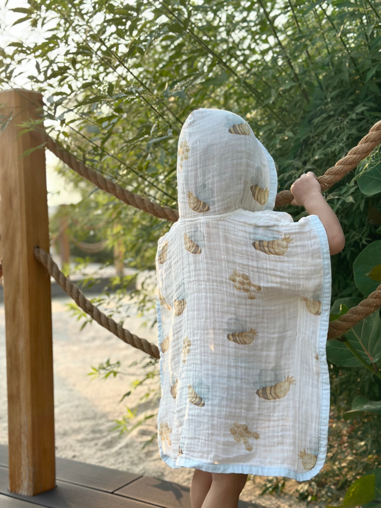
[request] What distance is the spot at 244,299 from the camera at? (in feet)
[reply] 4.8 ft.
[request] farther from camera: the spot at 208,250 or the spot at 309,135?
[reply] The spot at 309,135.
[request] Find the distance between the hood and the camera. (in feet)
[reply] 4.9 ft.
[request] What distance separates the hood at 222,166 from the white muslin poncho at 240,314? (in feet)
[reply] 1.0 ft.
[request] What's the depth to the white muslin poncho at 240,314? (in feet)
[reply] 4.8 ft.
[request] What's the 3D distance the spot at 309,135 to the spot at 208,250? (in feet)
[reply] 2.2 ft.
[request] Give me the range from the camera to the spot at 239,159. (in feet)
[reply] 4.8 ft.
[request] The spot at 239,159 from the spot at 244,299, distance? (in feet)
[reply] 0.9 ft.
